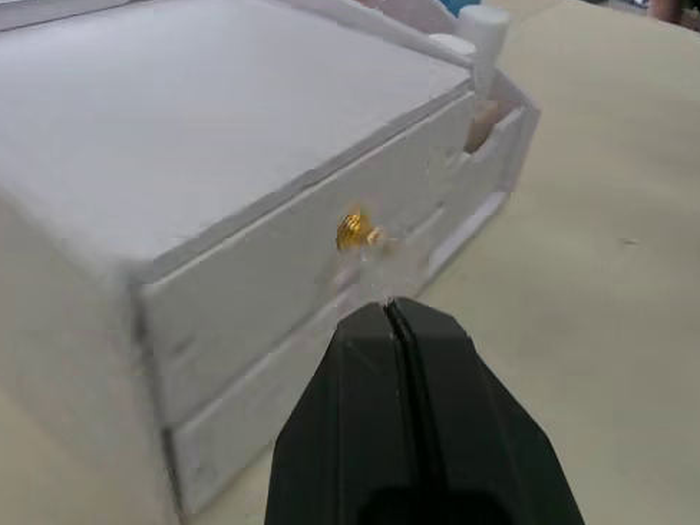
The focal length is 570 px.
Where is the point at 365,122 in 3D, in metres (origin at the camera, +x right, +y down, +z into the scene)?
(0.004, -0.044, 0.177)

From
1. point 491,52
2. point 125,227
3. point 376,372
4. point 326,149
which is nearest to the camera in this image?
point 376,372

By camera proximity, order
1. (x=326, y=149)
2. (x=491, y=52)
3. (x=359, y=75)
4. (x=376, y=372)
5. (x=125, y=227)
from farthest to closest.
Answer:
1. (x=491, y=52)
2. (x=359, y=75)
3. (x=326, y=149)
4. (x=125, y=227)
5. (x=376, y=372)

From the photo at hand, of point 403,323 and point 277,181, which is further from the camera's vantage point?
point 277,181

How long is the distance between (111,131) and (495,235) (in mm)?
240

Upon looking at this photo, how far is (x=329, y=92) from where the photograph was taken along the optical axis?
0.634 ft

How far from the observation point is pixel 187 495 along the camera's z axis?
18.3 centimetres

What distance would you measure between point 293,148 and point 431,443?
11.4 cm

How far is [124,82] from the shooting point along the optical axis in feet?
0.609

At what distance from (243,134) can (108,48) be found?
7.9 centimetres

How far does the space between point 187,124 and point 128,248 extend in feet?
0.197

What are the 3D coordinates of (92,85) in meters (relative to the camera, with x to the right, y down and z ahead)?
(-0.085, -0.058, 0.181)

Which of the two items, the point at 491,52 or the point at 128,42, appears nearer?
the point at 128,42

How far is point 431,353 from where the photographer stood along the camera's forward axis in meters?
0.075

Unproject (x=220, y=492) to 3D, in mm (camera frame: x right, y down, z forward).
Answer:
(-46, 82, 199)

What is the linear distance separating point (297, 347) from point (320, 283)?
0.080 feet

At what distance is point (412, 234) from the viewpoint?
0.234 metres

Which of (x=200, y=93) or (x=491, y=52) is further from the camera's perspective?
(x=491, y=52)

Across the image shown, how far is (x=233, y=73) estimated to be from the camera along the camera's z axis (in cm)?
19.9

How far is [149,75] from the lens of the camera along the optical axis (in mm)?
192

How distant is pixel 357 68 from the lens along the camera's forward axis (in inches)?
8.39

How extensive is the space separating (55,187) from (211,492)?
117mm

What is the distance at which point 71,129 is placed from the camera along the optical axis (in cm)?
16.0
